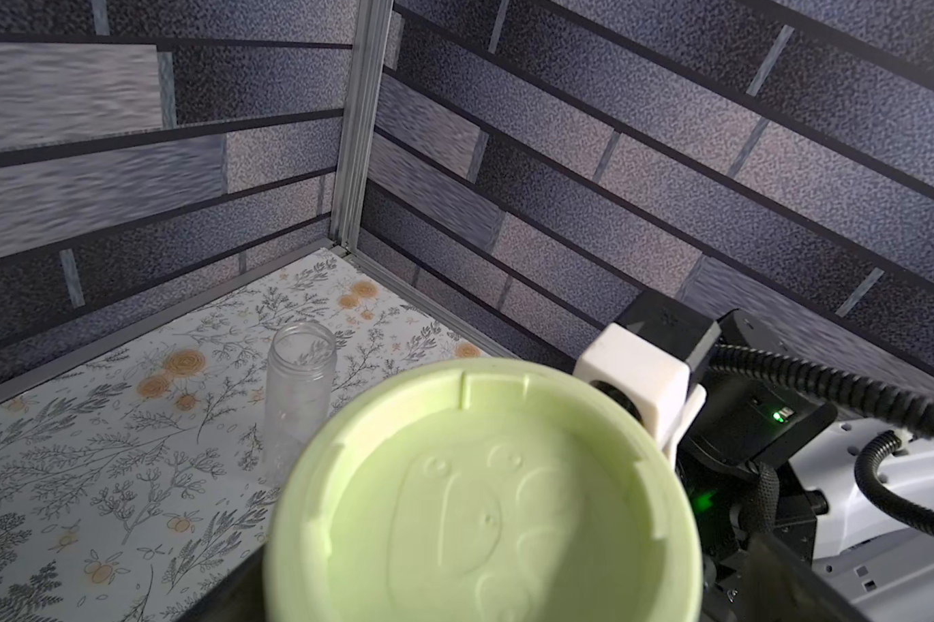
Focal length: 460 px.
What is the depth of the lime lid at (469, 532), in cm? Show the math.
Real span ≈ 7.2 cm
Edge pixels: (268, 532), (697, 532)
Span in pixels = 697 - 268 = 429 px
Distance = focal length × real span / span in pixels = 460 × 7.2 / 429 = 7.7 cm
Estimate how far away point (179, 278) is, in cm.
61.3
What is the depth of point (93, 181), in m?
0.467
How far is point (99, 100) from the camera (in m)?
0.441
